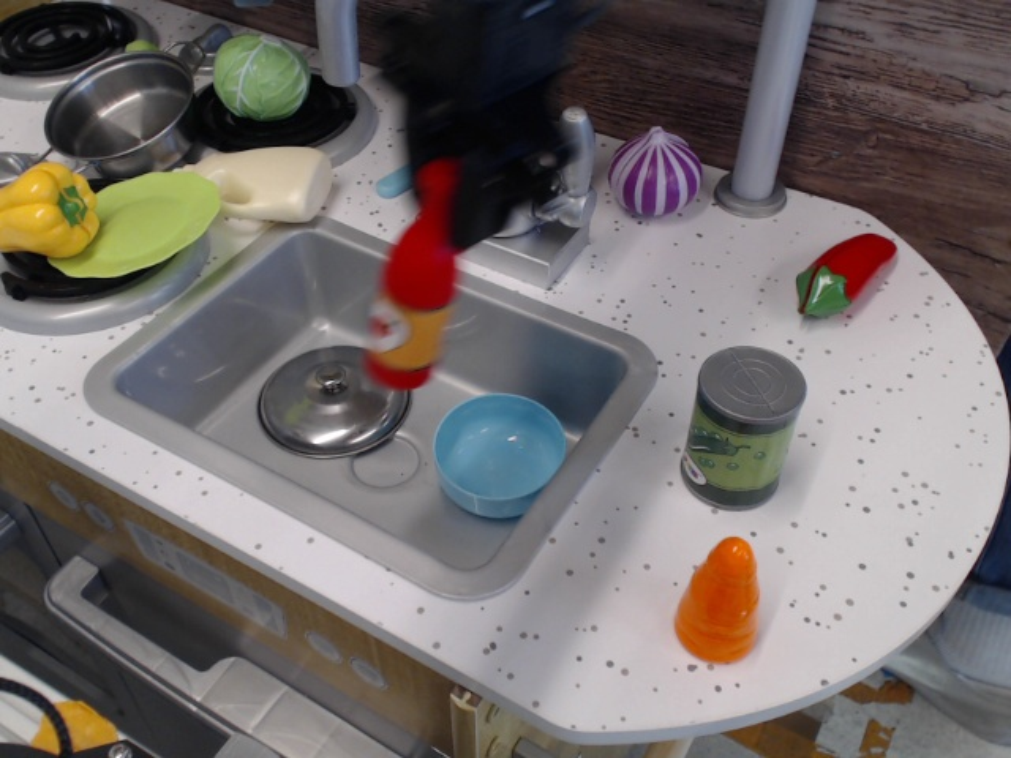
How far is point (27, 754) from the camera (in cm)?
25.7
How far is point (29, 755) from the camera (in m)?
0.256
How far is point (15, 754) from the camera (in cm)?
25.7
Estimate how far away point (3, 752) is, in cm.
25.7
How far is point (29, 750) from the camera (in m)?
0.257
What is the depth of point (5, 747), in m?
0.258
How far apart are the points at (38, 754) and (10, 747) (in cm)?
0.8
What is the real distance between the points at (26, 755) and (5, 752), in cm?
0.6
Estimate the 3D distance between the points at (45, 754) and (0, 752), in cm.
1.2
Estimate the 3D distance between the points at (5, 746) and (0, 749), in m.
0.001
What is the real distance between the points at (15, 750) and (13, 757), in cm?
0.2
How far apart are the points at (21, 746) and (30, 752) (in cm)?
0.4
